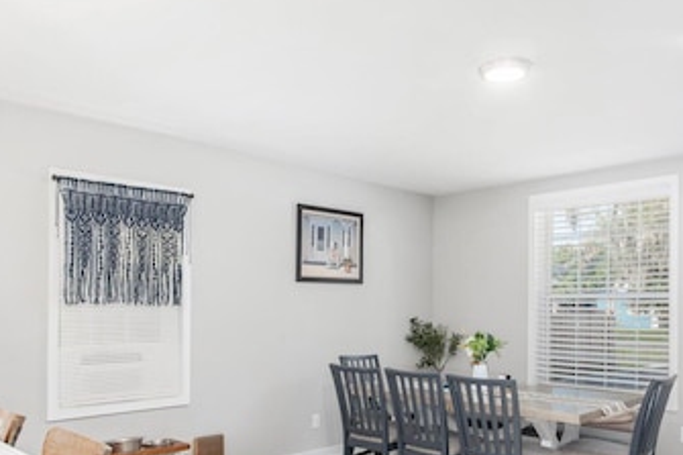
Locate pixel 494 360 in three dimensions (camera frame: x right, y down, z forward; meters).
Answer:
(1.37, 1.19, 5.58)

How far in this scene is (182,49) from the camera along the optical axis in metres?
2.97

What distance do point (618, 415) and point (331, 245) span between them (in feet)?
8.64

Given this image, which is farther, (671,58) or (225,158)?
(225,158)

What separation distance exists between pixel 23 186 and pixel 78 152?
1.31 feet

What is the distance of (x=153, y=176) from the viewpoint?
4277mm

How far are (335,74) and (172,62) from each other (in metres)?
0.78

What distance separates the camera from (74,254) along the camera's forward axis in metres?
3.80

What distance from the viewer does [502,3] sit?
2.46 metres

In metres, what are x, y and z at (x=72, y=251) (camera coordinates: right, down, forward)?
(-1.59, 0.16, 3.79)

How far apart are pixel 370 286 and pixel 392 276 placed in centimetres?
31

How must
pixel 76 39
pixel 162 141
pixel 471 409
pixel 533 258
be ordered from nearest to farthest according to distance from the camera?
1. pixel 76 39
2. pixel 471 409
3. pixel 162 141
4. pixel 533 258

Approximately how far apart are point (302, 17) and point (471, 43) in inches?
29.3

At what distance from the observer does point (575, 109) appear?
12.0 ft

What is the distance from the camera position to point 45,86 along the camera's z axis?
3.46m

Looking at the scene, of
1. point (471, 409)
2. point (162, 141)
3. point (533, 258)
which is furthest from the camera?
point (533, 258)

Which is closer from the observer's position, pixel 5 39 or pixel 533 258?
pixel 5 39

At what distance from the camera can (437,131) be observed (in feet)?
13.6

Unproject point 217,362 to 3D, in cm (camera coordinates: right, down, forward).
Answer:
(-88, 96, 445)

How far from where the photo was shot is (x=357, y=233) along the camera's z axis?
555cm

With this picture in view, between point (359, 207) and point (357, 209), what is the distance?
0.11 ft

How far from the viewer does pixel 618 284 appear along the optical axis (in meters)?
4.95
